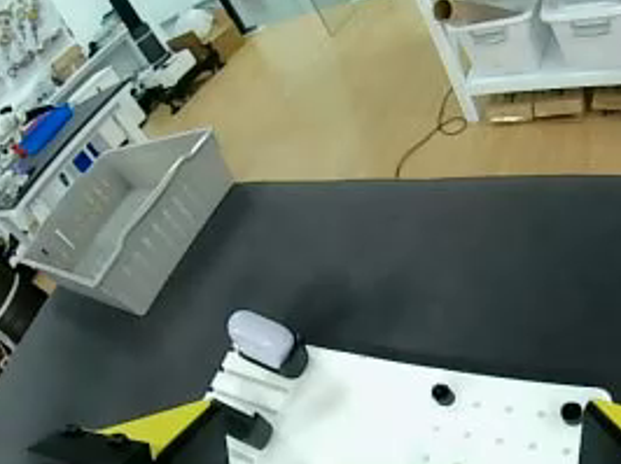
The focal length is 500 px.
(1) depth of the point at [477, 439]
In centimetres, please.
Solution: Approx. 25.1 centimetres
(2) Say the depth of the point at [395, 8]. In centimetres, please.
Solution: Approx. 299.9 centimetres
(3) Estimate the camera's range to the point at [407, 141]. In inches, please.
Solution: Approx. 73.8 inches
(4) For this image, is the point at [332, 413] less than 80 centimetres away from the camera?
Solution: Yep
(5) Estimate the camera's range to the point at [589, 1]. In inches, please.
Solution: Approx. 48.1 inches
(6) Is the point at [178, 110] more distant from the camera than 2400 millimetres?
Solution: Yep
